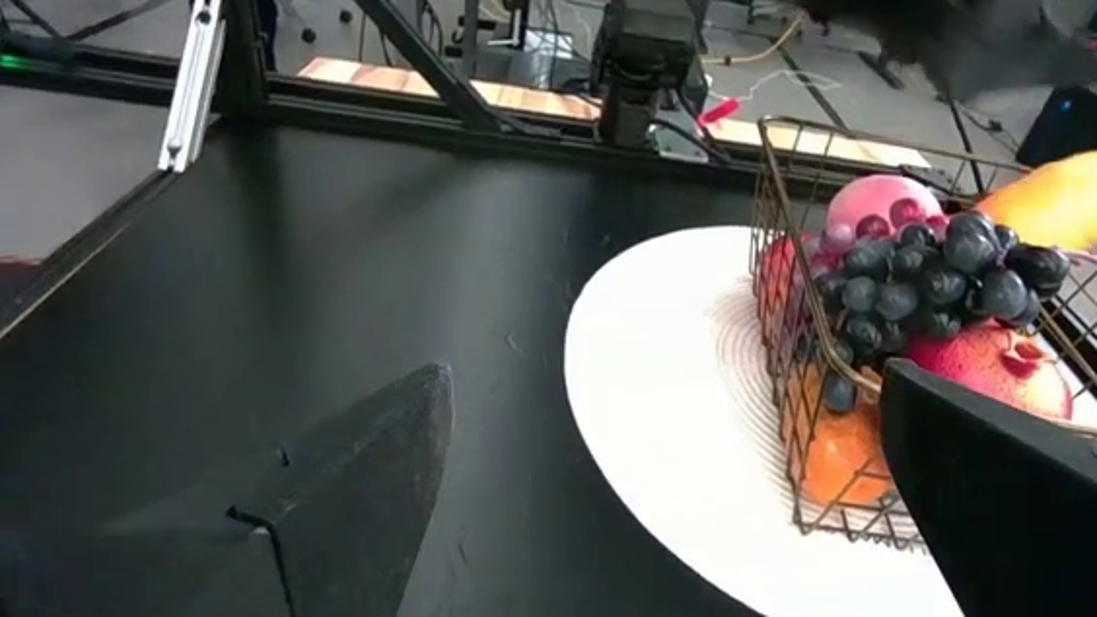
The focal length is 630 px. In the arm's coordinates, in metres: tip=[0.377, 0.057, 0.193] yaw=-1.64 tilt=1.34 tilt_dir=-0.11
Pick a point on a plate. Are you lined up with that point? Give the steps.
Plate: at (668, 382)
Spot straight below the gripper: below the picture
Error right in the picture ≈ 0.049 m
Error up in the picture ≈ 0.212 m
Picture right, in the arm's axes = (cos(yaw), sin(yaw)) = (cos(-1.64), sin(-1.64)) = (-0.069, -0.998)
Picture up, in the arm's axes = (-sin(yaw), cos(yaw)) = (0.998, -0.069)
Move = error right * picture right + error up * picture up = 0.049 * (-0.069, -0.998) + 0.212 * (0.998, -0.069) = (0.208, -0.064) m
Goal = tip + move = (0.377, 0.057) + (0.208, -0.064) = (0.585, -0.007) m
Length of the move = sqrt(0.208^2 + (-0.064)^2) = 0.218 m
Lined up (within 0.02 m)? 0.218 >= 0.02, so no
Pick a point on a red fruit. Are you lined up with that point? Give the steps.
Red fruit: at (996, 361)
Spot straight below the gripper: below the picture
Error right in the picture ≈ 0.165 m
Error up in the picture ≈ 0.125 m
Picture right, in the arm's axes = (cos(yaw), sin(yaw)) = (cos(-1.64), sin(-1.64)) = (-0.069, -0.998)
Picture up, in the arm's axes = (-sin(yaw), cos(yaw)) = (0.998, -0.069)
Move = error right * picture right + error up * picture up = 0.165 * (-0.069, -0.998) + 0.125 * (0.998, -0.069) = (0.113, -0.173) m
Goal = tip + move = (0.377, 0.057) + (0.113, -0.173) = (0.490, -0.116) m
Length of the move = sqrt(0.113^2 + (-0.173)^2) = 0.207 m
Lined up (within 0.02 m)? 0.207 >= 0.02, so no
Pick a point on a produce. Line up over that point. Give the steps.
Produce: at (1082, 197)
Spot straight below the gripper: below the picture
Error right in the picture ≈ 0.265 m
Error up in the picture ≈ 0.246 m
Picture right, in the arm's axes = (cos(yaw), sin(yaw)) = (cos(-1.64), sin(-1.64)) = (-0.069, -0.998)
Picture up, in the arm's axes = (-sin(yaw), cos(yaw)) = (0.998, -0.069)
Move = error right * picture right + error up * picture up = 0.265 * (-0.069, -0.998) + 0.246 * (0.998, -0.069) = (0.227, -0.281) m
Goal = tip + move = (0.377, 0.057) + (0.227, -0.281) = (0.604, -0.224) m
Length of the move = sqrt(0.227^2 + (-0.281)^2) = 0.361 m
Lined up before the move (within 0.02 m)? 0.361 >= 0.02, so no
